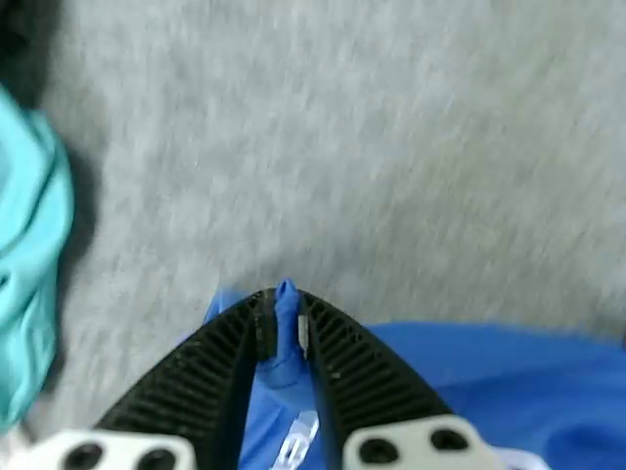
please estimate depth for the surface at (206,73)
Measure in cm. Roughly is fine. 22
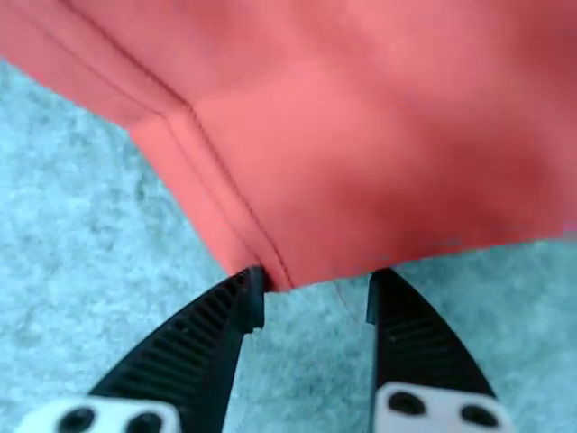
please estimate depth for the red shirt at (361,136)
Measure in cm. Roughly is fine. 12
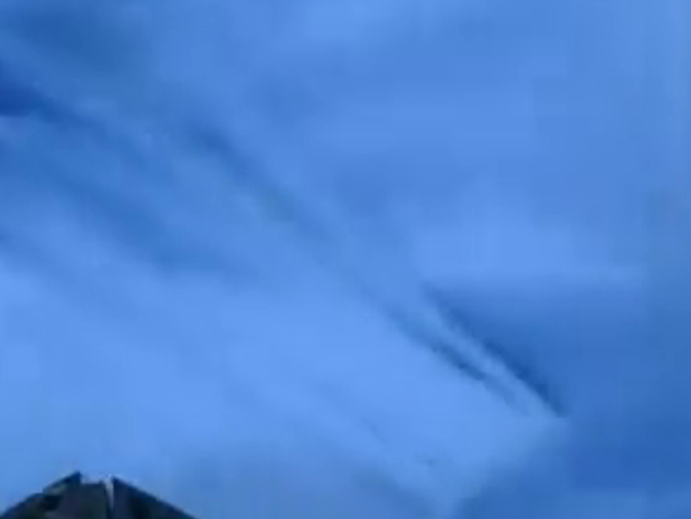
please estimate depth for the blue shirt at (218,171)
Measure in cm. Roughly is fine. 14
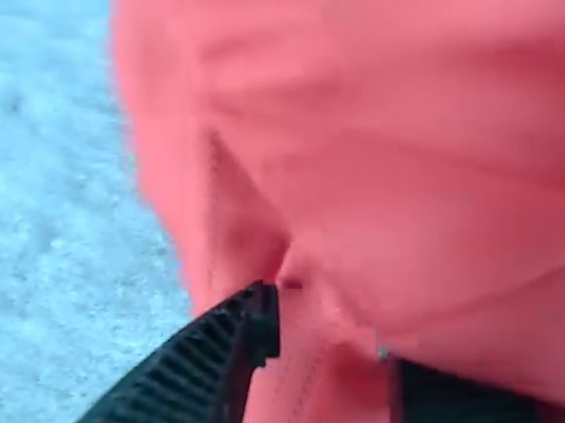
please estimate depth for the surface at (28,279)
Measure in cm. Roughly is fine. 15
